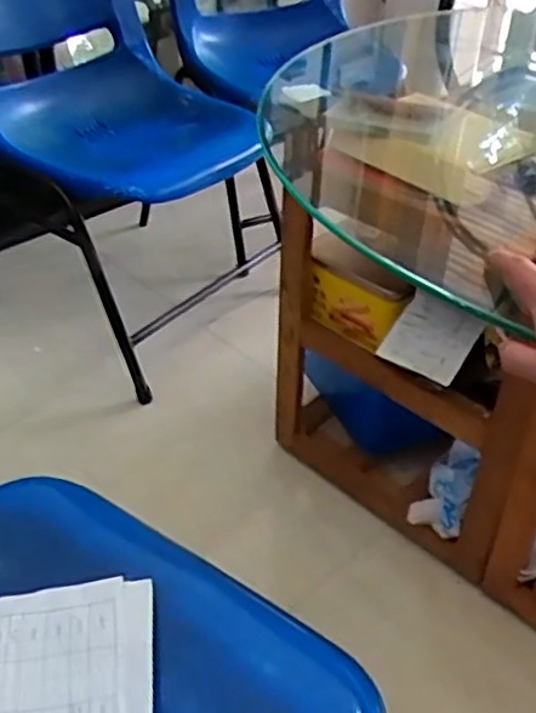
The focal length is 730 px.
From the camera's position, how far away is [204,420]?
1.37 meters

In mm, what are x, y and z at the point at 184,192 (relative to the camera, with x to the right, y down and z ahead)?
(-145, -288, 1265)

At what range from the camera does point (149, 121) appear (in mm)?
1436

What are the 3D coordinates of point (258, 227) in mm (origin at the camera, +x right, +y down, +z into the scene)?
(-21, -301, 1689)

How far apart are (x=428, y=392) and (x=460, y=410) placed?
46 mm

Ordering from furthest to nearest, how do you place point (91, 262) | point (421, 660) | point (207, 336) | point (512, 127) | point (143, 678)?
point (207, 336)
point (91, 262)
point (421, 660)
point (512, 127)
point (143, 678)

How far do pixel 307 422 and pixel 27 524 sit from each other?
65.0 centimetres

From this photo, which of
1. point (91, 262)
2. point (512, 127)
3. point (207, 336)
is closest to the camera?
point (512, 127)

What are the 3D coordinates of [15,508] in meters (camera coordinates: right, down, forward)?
(-0.236, 0.142, 0.686)

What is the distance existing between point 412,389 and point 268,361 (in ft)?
1.76

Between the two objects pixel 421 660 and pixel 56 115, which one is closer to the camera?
pixel 421 660

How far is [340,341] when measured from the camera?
1.08 m

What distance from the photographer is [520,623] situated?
1051mm

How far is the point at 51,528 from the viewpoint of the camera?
685 mm

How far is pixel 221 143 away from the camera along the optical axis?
53.17 inches

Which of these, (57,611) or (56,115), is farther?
(56,115)

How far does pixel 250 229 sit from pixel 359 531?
796mm

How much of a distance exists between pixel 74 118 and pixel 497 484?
0.99 metres

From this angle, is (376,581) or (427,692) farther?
(376,581)

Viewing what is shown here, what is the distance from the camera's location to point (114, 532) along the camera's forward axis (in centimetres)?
68.7

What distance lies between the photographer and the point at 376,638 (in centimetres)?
103.9

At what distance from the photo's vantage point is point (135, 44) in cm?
155.8

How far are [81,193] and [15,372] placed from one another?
0.39m
